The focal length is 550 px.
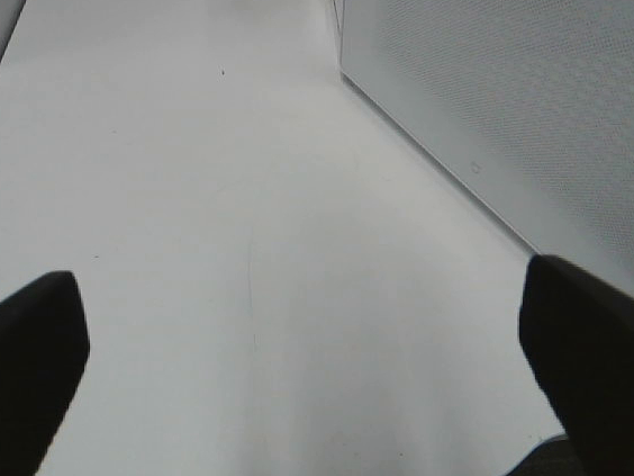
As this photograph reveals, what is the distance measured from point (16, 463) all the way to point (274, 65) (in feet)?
1.637

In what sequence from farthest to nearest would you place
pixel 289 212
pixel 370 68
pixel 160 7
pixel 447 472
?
pixel 160 7
pixel 370 68
pixel 289 212
pixel 447 472

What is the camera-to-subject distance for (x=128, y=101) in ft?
1.696

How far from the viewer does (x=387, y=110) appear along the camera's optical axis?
1.614ft

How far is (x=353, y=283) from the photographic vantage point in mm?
406

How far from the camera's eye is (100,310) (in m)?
0.393

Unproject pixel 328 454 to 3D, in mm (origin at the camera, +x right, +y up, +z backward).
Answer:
(7, -127, -341)

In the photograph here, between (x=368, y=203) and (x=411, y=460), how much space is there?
19.3cm

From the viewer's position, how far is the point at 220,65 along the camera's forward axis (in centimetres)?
54.8

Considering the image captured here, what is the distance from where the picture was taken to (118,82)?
0.533m

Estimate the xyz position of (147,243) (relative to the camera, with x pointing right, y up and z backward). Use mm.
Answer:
(-130, -4, -425)

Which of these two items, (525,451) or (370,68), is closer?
(525,451)

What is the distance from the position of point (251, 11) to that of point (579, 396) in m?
0.580

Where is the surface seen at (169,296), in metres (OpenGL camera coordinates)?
(-0.106, -0.042, -0.399)

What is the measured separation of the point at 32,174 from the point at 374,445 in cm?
34.8

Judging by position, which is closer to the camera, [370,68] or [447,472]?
[447,472]

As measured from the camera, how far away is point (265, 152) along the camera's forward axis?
48.0cm

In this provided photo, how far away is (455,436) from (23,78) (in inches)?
19.72

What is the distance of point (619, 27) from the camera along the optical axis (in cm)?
27.5

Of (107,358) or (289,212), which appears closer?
(107,358)

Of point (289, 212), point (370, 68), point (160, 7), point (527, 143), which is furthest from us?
point (160, 7)

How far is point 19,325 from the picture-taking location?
0.313 ft

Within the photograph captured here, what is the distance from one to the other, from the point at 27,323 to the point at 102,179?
1.286 ft
